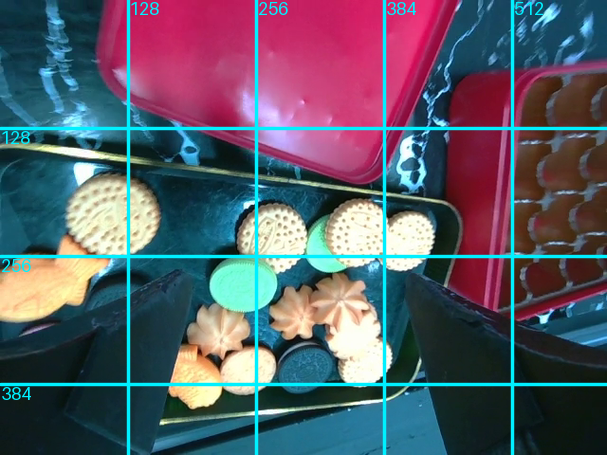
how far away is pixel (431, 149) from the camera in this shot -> 0.277 metres
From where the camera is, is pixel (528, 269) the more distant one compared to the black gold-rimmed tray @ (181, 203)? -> yes
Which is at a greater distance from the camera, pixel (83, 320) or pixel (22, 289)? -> pixel (22, 289)
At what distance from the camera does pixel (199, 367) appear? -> 0.248 metres
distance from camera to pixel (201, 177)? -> 0.226 metres
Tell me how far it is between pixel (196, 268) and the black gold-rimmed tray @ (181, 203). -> 0.045 metres
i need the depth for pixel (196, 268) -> 0.244 metres
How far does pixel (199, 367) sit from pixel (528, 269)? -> 0.258 metres
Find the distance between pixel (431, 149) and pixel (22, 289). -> 0.277 metres
